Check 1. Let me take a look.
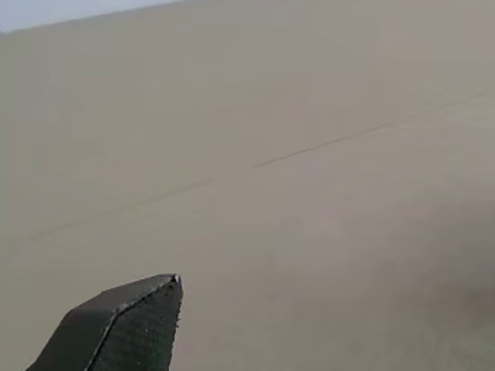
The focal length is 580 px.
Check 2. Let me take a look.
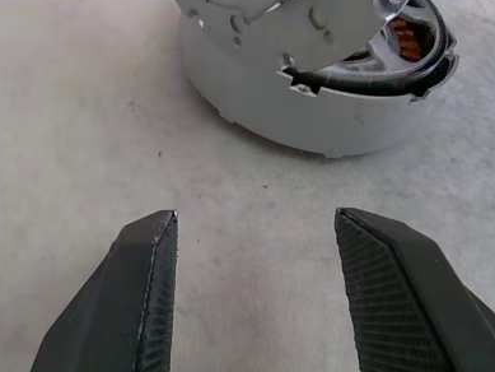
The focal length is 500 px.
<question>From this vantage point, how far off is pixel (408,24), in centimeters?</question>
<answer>15.4 centimetres</answer>
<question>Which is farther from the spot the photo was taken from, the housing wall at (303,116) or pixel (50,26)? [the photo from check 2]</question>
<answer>pixel (50,26)</answer>
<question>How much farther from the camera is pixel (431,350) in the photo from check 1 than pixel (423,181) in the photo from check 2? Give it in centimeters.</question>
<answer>4.7 centimetres</answer>
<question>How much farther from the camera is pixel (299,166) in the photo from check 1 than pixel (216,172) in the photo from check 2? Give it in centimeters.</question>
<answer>18.1 centimetres</answer>
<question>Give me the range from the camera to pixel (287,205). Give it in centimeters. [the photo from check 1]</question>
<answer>29.0 centimetres</answer>
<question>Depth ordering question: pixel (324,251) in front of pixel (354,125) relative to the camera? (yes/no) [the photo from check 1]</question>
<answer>yes</answer>
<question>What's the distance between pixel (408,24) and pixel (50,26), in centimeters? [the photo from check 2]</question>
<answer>12.0 centimetres</answer>
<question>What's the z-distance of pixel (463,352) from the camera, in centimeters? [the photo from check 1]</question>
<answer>19.7 centimetres</answer>
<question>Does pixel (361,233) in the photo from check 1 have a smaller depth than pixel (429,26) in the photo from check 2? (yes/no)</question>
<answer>no</answer>
